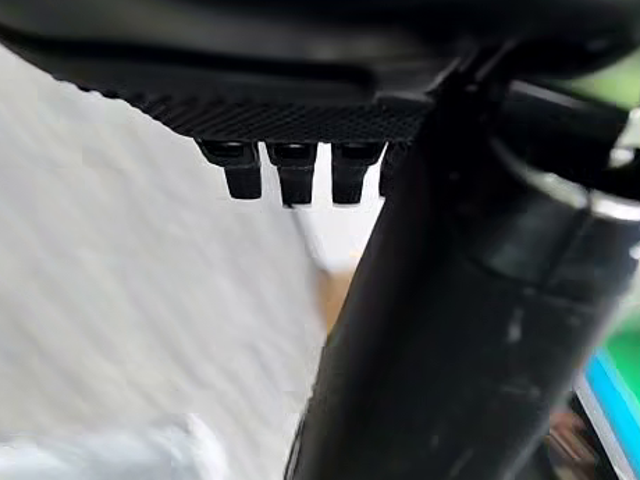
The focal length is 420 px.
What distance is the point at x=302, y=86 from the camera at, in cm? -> Looks like 6.7cm.
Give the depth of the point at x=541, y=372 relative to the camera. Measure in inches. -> About 2.5in.
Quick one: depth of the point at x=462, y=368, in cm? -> I'd estimate 6.5cm.
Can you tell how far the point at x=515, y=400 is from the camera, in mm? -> About 65mm from the camera.
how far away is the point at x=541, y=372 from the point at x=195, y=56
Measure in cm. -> Looks like 6.9cm.
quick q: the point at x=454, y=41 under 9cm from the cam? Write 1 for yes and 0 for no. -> 1
